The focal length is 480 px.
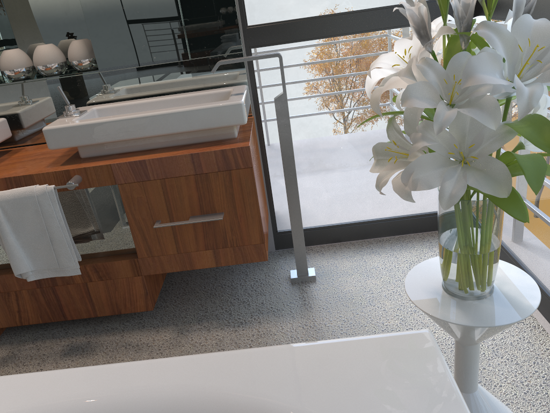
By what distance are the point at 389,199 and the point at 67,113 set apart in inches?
225

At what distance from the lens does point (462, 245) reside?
1.05 m

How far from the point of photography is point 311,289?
2.07 m

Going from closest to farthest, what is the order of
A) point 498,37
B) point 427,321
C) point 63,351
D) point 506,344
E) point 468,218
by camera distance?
point 498,37 → point 468,218 → point 506,344 → point 427,321 → point 63,351

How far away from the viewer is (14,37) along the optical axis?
220 centimetres

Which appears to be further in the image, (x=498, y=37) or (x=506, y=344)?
(x=506, y=344)

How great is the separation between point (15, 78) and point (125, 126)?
75 centimetres

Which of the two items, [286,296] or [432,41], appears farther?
[286,296]

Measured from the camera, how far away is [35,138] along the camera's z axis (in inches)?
85.4

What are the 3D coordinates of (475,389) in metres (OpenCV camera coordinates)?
(0.53, 0.50, 1.26)

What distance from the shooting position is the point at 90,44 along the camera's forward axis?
2075mm

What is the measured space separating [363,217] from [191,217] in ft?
17.0

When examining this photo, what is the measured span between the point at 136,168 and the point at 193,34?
0.65 metres

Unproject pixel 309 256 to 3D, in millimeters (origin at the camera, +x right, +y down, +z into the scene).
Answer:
(170, 267, 2334)

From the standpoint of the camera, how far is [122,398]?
0.94 m

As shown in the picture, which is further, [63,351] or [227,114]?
[63,351]

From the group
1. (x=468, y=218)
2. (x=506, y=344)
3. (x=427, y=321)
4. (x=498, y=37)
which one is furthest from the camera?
(x=427, y=321)

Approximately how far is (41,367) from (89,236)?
1.73ft

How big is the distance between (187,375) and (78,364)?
106 cm

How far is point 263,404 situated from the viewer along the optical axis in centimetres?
88

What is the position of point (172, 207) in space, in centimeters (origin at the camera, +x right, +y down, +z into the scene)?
(-39, 2, 180)

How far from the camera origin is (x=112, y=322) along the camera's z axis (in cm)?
205

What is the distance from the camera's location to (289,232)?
239 centimetres
